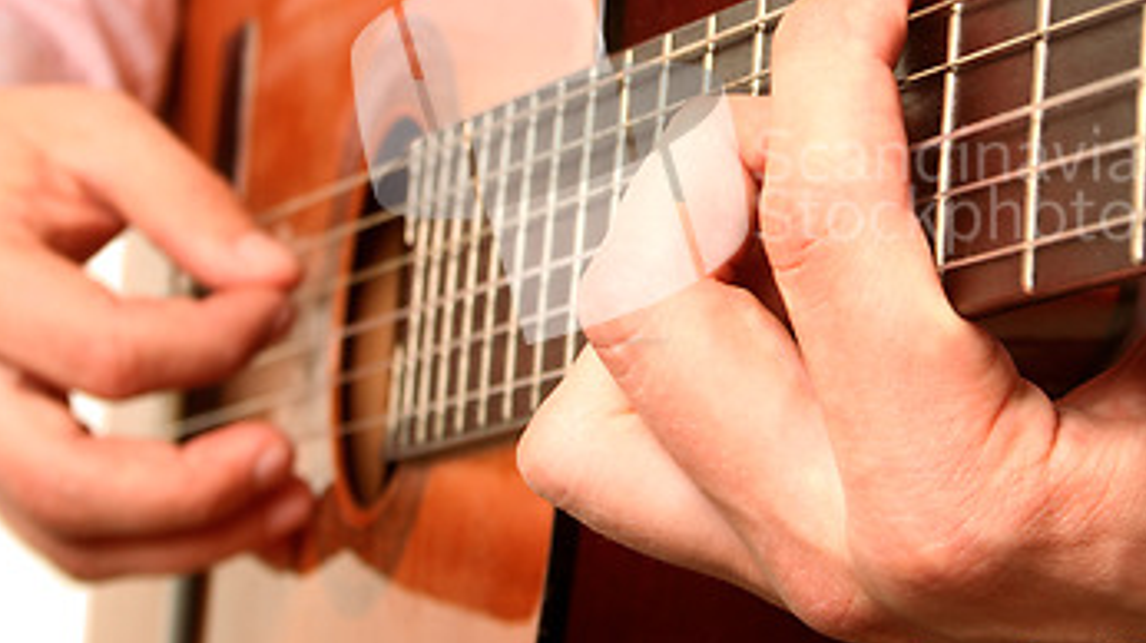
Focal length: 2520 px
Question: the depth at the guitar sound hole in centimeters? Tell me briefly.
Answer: Its depth is about 73.9 cm.

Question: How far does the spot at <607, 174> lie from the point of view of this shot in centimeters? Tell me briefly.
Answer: Its depth is about 58.5 cm.

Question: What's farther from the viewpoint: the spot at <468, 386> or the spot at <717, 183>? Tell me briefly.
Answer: The spot at <468, 386> is deeper.

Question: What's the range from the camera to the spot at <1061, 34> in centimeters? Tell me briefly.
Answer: It's roughly 46.3 cm from the lens.

